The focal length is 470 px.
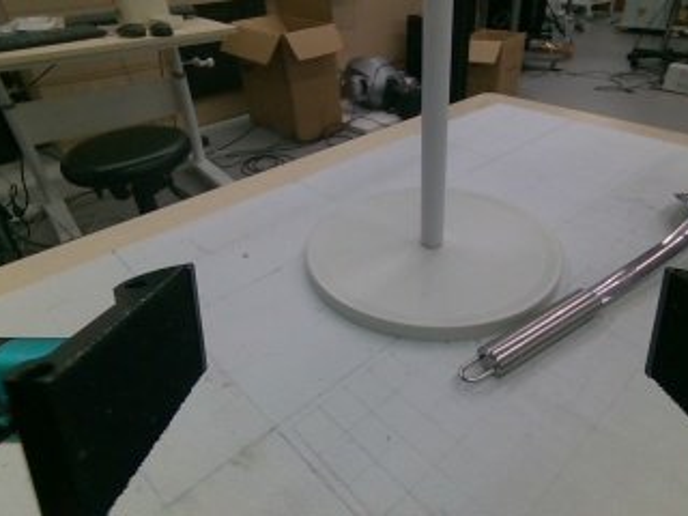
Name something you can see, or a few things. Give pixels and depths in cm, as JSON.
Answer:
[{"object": "ladle", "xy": [611, 291], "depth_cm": 32.9}]

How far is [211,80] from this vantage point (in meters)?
2.563

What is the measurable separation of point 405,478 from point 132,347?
195mm

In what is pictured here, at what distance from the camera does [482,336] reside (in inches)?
12.11

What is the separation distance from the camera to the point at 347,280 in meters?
0.352

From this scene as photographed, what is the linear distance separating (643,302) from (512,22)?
345.3 centimetres

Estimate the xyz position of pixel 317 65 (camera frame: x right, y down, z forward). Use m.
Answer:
(-0.121, -0.899, 2.189)

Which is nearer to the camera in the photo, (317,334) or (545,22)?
(317,334)

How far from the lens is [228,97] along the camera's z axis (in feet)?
8.712

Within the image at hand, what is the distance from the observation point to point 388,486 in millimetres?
230

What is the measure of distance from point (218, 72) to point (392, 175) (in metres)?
2.337

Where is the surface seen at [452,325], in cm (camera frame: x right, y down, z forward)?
(7.2, 4.5, 30.3)

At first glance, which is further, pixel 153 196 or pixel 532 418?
pixel 153 196

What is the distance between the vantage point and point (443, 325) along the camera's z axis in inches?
11.97

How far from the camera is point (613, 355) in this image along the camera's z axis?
0.935 feet

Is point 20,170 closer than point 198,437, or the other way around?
point 198,437

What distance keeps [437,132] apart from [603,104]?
2749 mm

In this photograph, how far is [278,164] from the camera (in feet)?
7.028
